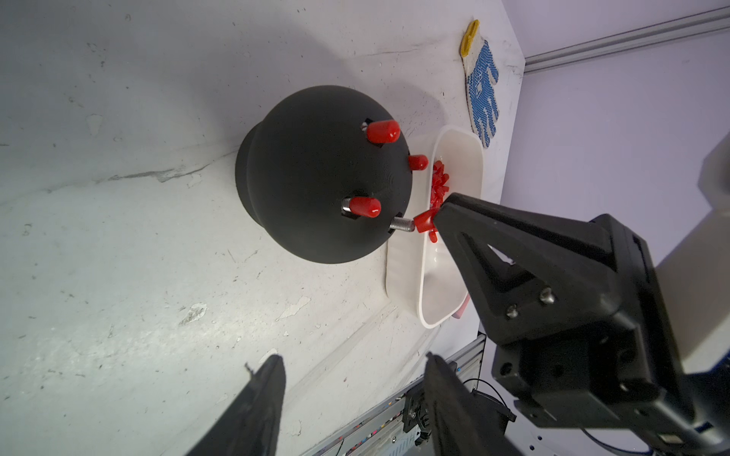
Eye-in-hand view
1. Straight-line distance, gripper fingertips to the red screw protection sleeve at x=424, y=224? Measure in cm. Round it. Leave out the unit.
9
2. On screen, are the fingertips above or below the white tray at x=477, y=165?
below
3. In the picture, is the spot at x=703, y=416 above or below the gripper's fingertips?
below
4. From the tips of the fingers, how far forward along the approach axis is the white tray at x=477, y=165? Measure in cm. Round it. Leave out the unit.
33
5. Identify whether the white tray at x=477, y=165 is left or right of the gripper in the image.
right
